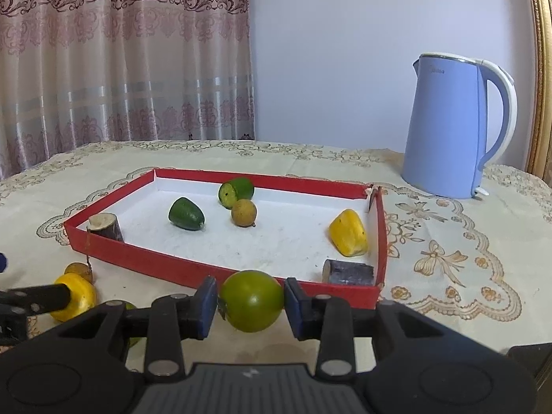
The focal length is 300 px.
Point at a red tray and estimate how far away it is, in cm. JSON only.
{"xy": [185, 272], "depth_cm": 23.0}
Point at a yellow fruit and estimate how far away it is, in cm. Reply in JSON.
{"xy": [347, 233], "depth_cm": 26.9}
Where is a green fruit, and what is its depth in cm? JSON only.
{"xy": [251, 295], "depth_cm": 12.4}
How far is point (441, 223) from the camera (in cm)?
32.2
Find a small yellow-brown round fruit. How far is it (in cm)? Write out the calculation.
Position in the image: (244, 211)
Edge pixels: (243, 199), (243, 226)
Apparent span = 226 - 199 = 27 px
True span: about 3.0 cm
Depth = focal length * true span / apparent span = 300 * 3.0 / 27 = 33.3 cm
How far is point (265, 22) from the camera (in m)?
1.190
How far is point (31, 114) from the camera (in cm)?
73.5
